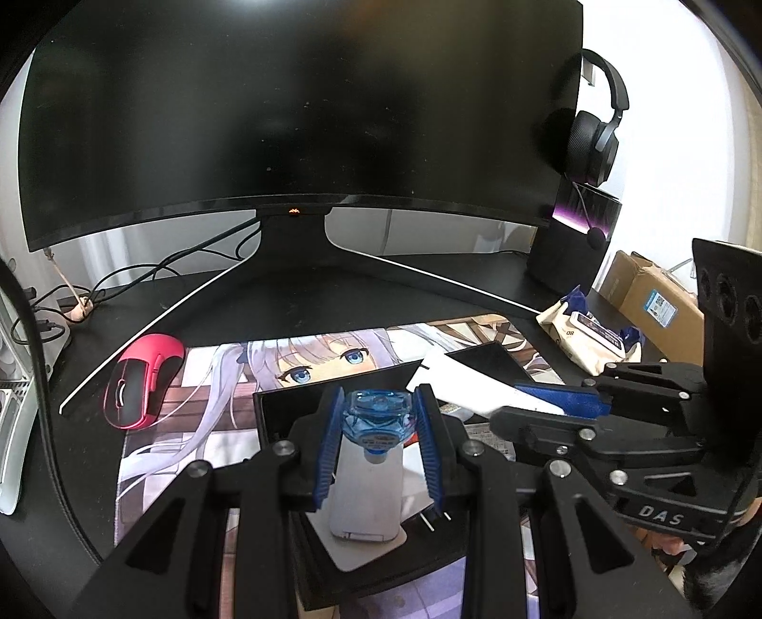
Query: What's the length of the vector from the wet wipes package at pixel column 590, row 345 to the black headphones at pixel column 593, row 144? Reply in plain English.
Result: Straight line: 240 mm.
